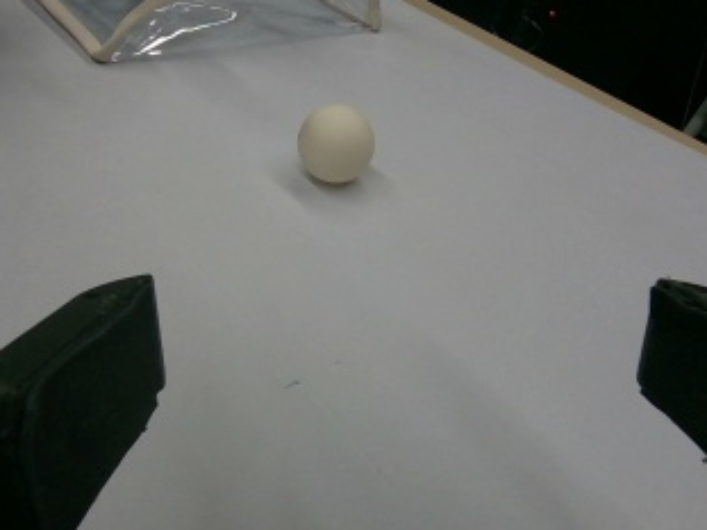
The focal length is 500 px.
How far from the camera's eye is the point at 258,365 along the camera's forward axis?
178 mm

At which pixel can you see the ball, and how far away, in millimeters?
(335, 142), 239 millimeters

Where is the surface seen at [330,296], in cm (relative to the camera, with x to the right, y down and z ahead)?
(-0.9, 1.3, 20.7)

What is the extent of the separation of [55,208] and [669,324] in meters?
0.229

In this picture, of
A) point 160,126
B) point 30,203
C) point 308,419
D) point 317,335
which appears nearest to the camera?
point 308,419

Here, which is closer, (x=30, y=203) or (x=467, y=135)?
(x=30, y=203)

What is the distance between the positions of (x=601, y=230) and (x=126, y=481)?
25.9 centimetres

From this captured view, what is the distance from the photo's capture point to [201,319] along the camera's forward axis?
0.188 metres

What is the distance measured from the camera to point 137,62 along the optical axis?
32.3 cm

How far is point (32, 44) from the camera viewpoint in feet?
1.035

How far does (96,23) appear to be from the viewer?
1.155 feet

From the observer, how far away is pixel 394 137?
31.1 centimetres

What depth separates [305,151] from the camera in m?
0.247

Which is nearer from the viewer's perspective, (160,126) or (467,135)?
(160,126)

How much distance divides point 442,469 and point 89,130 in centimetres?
23.8

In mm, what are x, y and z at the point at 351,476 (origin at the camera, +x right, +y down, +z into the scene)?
(-1, 66, 155)

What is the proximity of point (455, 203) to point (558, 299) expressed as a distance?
7.6 cm

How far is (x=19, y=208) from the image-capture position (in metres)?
0.212
